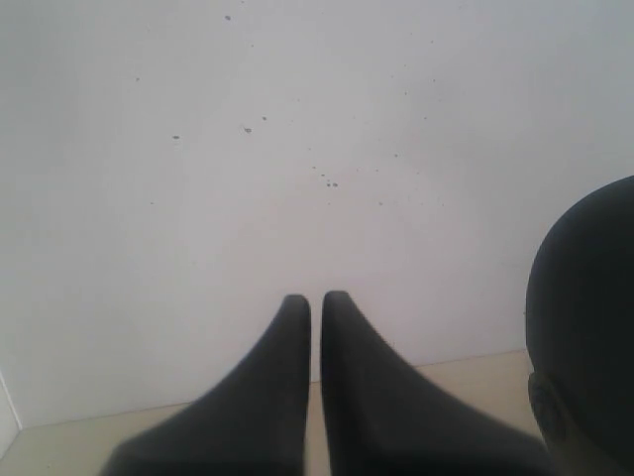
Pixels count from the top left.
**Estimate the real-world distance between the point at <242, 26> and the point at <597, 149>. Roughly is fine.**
Around 532 mm.

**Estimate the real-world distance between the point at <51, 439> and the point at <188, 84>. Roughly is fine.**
Around 557 mm.

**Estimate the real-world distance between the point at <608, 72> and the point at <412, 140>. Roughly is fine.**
Around 288 mm.

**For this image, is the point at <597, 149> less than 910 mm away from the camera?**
Yes.

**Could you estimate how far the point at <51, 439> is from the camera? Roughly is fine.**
It's roughly 728 mm from the lens.

